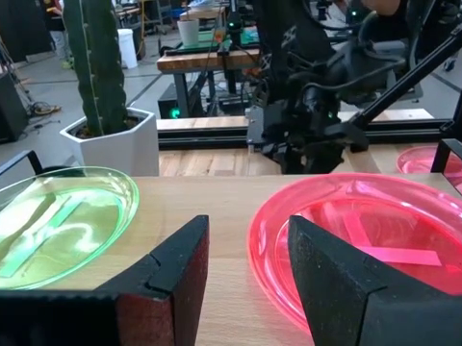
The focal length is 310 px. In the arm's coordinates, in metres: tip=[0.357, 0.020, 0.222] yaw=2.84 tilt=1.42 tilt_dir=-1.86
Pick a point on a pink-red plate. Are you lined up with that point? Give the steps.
Pink-red plate: at (413, 226)
Going straight down, the gripper lands: below the image
Offset right in the image ≈ 0.118 m
Offset up in the image ≈ 0.092 m
Image right, in the arm's axes = (cos(yaw), sin(yaw)) = (cos(2.84), sin(2.84)) = (-0.955, 0.297)
Image up, in the arm's axes = (-sin(yaw), cos(yaw)) = (-0.297, -0.955)
Move = offset right × image right + offset up × image up = 0.118 × (-0.955, 0.297) + 0.092 × (-0.297, -0.955) = (-0.140, -0.053) m
Goal = tip + move = (0.357, 0.020) + (-0.140, -0.053) = (0.217, -0.033) m
Distance to move = √((-0.140)² + (-0.053)²) = 0.150 m
Lined up (within 0.02 m)? 0.150 ≥ 0.02, so no
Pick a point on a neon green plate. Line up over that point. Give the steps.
Neon green plate: at (43, 226)
Going straight down, the gripper lands: below the image
Offset right in the image ≈ -0.179 m
Offset up in the image ≈ 0.130 m
Image right, in the arm's axes = (cos(yaw), sin(yaw)) = (cos(2.84), sin(2.84)) = (-0.955, 0.297)
Image up, in the arm's axes = (-sin(yaw), cos(yaw)) = (-0.297, -0.955)
Move = offset right × image right + offset up × image up = -0.179 × (-0.955, 0.297) + 0.130 × (-0.297, -0.955) = (0.132, -0.177) m
Goal = tip + move = (0.357, 0.020) + (0.132, -0.177) = (0.489, -0.157) m
Distance to move = √(0.132² + (-0.177)²) = 0.221 m
Lined up to begin with (within 0.02 m)? 0.221 ≥ 0.02, so no
